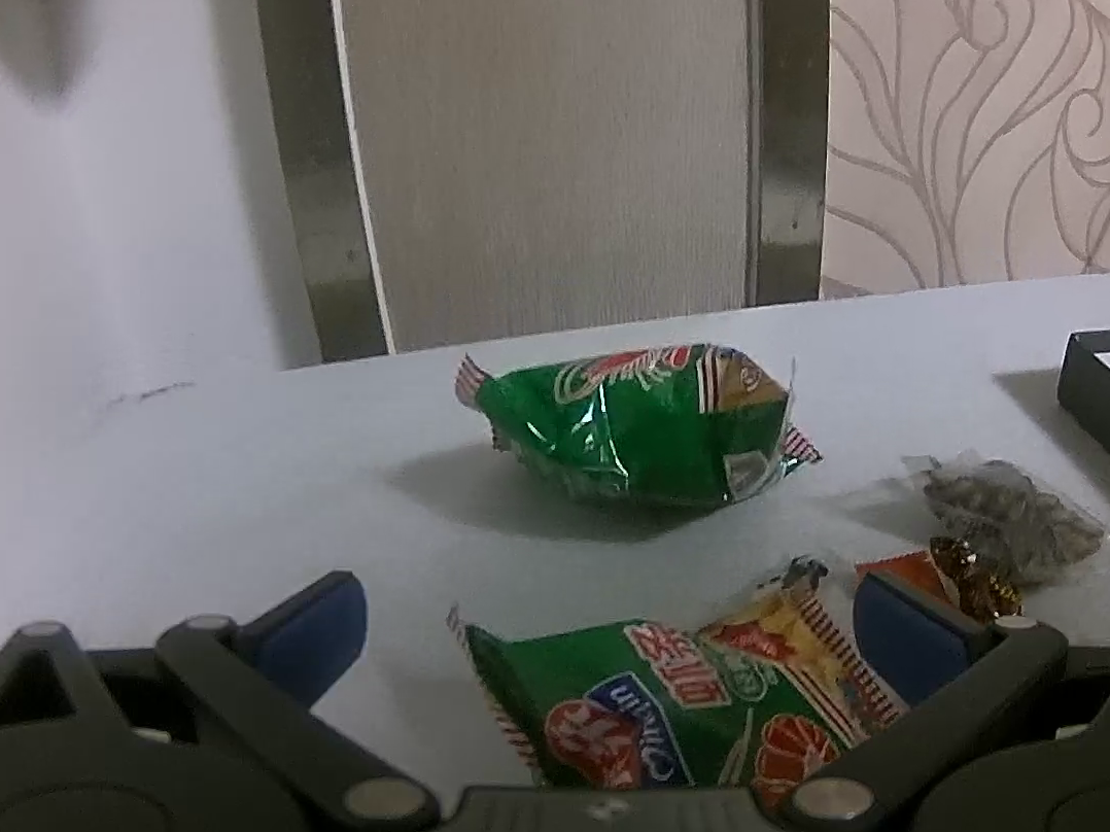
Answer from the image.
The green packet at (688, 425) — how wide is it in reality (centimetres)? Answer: 5.5 centimetres
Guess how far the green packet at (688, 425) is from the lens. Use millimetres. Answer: 270 millimetres
